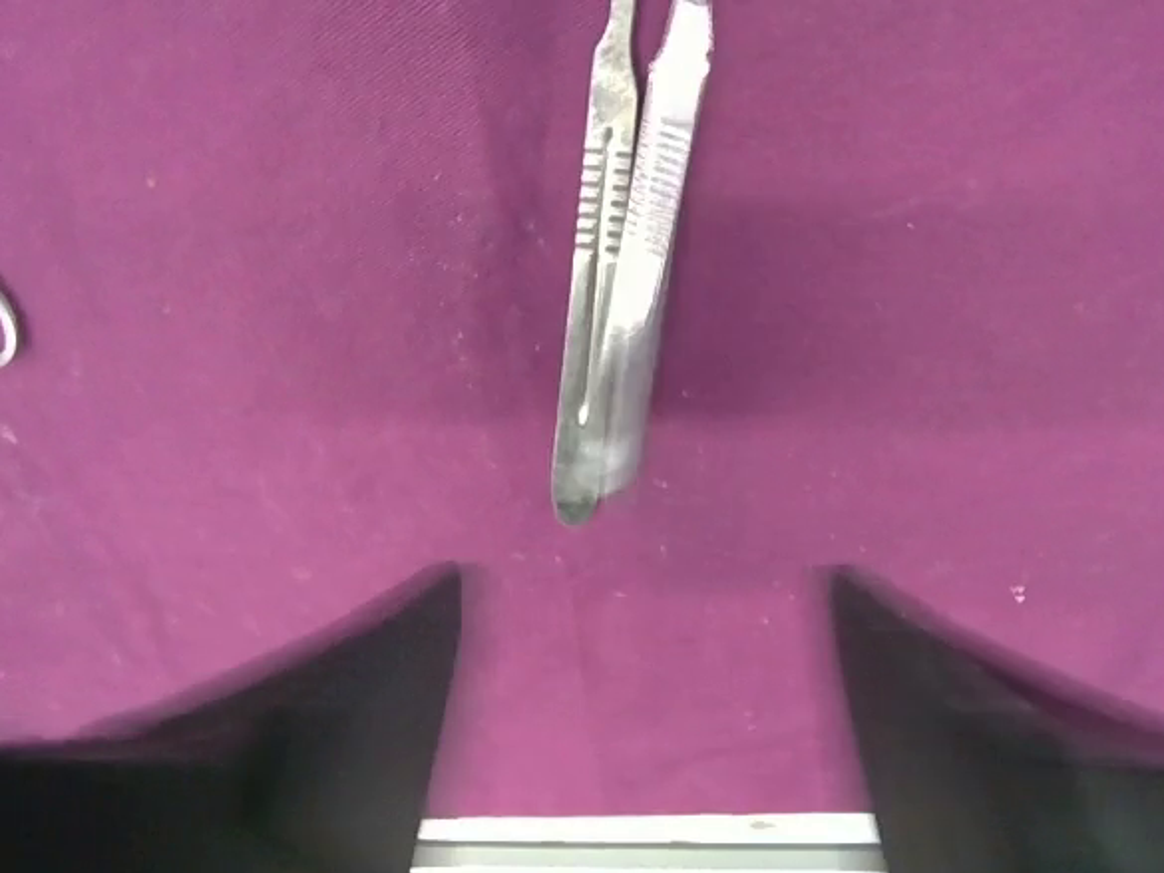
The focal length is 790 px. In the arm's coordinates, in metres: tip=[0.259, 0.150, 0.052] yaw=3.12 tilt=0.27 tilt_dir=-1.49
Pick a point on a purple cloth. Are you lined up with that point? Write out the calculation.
Purple cloth: pixel (966, 347)
Spot straight below the gripper: (652, 460)
Offset right in the image ≈ 0.067 m
Offset up in the image ≈ 0.030 m
Image right, in the arm's axes = (cos(yaw), sin(yaw)) = (cos(3.12), sin(3.12)) = (-1.000, 0.022)
Image up, in the arm's axes = (-sin(yaw), cos(yaw)) = (-0.022, -1.000)
Move = offset right × image right + offset up × image up = 0.067 × (-1.000, 0.022) + 0.030 × (-0.022, -1.000) = (-0.068, -0.029) m
New position = tip + move = (0.259, 0.150) + (-0.068, -0.029) = (0.191, 0.121) m
Length of the move = √((-0.068)² + (-0.029)²) = 0.074 m
Lined up (within 0.02 m)? 0.074 ≥ 0.02, so no
